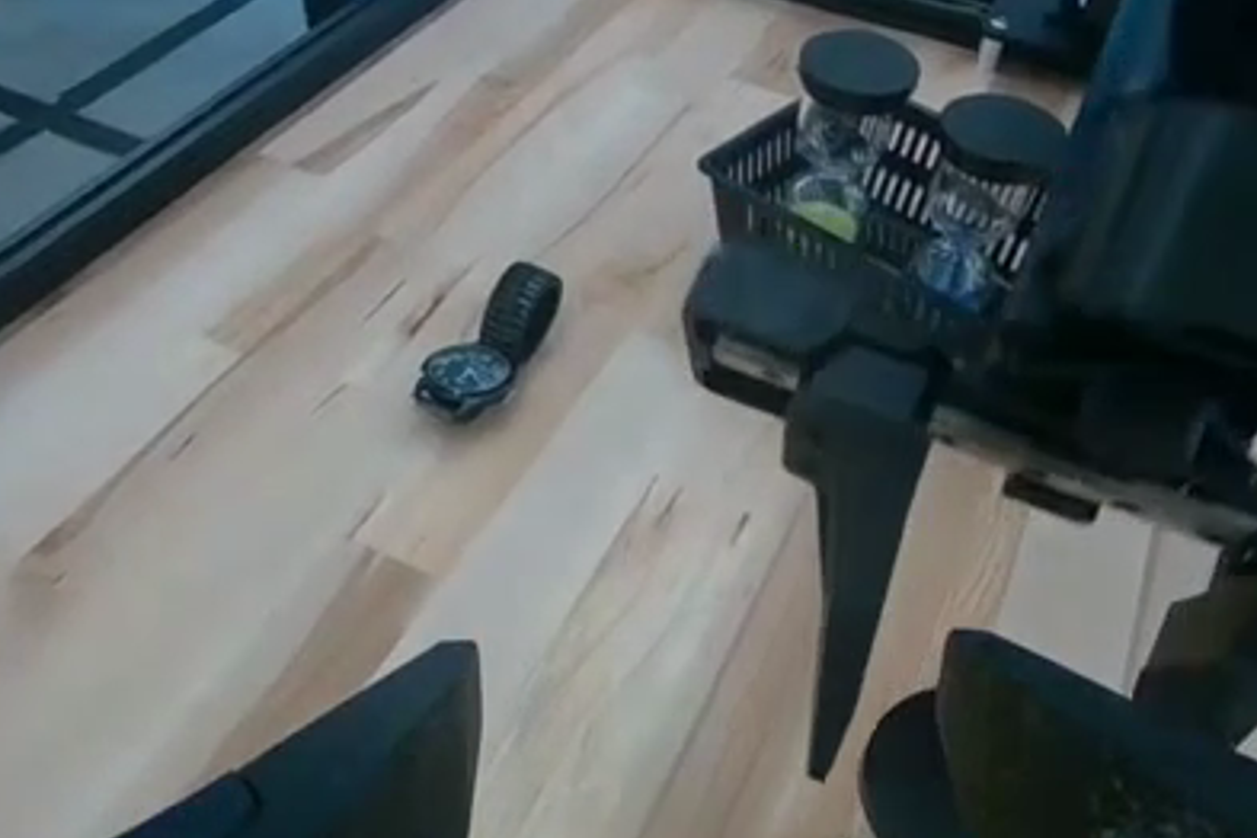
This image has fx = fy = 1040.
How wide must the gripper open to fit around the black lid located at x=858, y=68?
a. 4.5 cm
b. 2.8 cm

a. 4.5 cm

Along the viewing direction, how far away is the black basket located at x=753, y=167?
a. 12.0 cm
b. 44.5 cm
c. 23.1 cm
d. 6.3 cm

b. 44.5 cm

